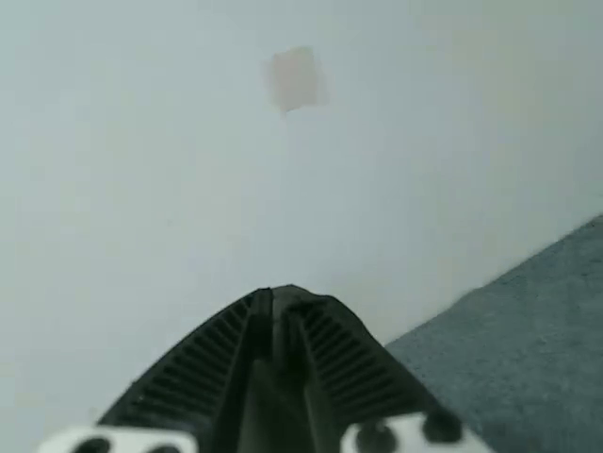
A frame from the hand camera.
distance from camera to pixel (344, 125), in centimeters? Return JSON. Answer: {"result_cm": 33.3}
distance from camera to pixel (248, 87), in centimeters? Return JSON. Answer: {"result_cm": 31.6}
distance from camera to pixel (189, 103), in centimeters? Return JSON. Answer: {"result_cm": 31.4}
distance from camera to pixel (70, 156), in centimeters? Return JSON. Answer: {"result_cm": 31.7}
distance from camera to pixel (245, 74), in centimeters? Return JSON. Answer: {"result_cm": 31.3}
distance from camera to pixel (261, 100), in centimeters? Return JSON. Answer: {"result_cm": 32.0}
